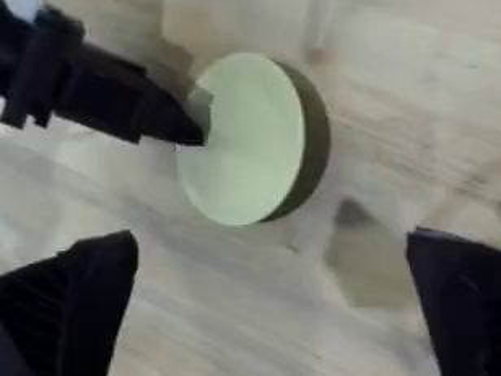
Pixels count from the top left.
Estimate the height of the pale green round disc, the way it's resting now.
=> about 2.7 cm
